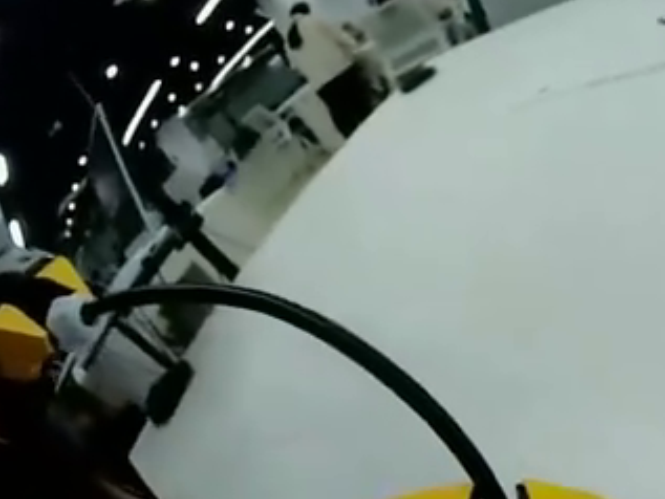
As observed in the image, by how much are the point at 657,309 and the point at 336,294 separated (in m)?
0.31

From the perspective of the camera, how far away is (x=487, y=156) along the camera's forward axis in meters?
0.45

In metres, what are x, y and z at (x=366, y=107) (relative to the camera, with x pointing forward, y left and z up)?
(3.731, -0.241, 1.221)

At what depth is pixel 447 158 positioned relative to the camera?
51.7cm

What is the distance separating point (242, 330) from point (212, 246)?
366mm

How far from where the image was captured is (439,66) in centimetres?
103.5

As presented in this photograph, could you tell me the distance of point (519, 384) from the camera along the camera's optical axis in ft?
0.70

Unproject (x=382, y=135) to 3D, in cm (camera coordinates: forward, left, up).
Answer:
(81.0, -8.7, 21.3)

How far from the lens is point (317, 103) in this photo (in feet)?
14.09

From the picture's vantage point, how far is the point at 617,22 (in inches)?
21.06

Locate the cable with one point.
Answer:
(324,326)

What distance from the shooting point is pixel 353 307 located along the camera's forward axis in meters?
0.41

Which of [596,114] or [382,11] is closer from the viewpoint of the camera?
[596,114]

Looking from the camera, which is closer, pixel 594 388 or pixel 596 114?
pixel 594 388

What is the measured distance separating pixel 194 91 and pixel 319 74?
10.863 ft

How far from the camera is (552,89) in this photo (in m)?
0.48

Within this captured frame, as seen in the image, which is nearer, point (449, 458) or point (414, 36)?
point (449, 458)

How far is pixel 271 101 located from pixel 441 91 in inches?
216.36
